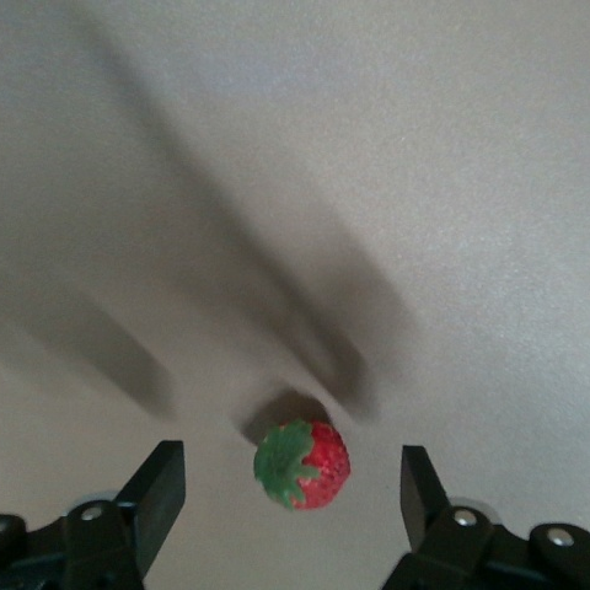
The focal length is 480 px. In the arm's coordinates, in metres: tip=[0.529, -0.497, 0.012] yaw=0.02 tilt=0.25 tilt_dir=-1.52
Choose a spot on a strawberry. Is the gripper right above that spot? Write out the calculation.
Strawberry: at (302, 465)
Spot straight below the gripper: (292, 480)
Gap right in the picture ≈ 0.004 m
Gap up in the picture ≈ 0.012 m
Picture right, in the arm's axes = (cos(yaw), sin(yaw)) = (cos(0.02), sin(0.02)) = (1.000, 0.020)
Picture up, in the arm's axes = (-sin(yaw), cos(yaw)) = (-0.020, 1.000)
Move = gap right × picture right + gap up × picture up = 0.004 × (1.000, 0.020) + 0.012 × (-0.020, 1.000) = (0.004, 0.012) m
Target = tip + move = (0.529, -0.497) + (0.004, 0.012) = (0.533, -0.485) m
Distance to move = √(0.004² + 0.012²) = 0.013 m
Lined up (within 0.02 m)? 0.013 < 0.02, so yes
